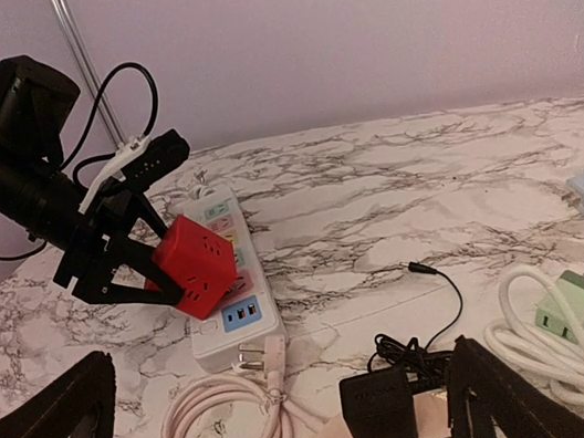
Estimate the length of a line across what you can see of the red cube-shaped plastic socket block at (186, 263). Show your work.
Actual size ≈ 6.9 cm
Opposite edges: (159, 245), (226, 290)
Size in the image = √((226 - 159)² + (290 - 245)²) = 81 px
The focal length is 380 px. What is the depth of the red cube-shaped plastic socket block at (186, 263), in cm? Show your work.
Depth = focal length · actual size / size in the image = 380 · 6.9 / 81 = 32.4 cm
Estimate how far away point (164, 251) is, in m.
0.308
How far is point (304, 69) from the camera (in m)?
0.713
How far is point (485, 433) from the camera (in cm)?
7.4
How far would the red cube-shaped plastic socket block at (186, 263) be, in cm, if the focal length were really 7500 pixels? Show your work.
Depth = focal length · actual size / size in the image = 7500 · 6.9 / 81 = 638.9 cm
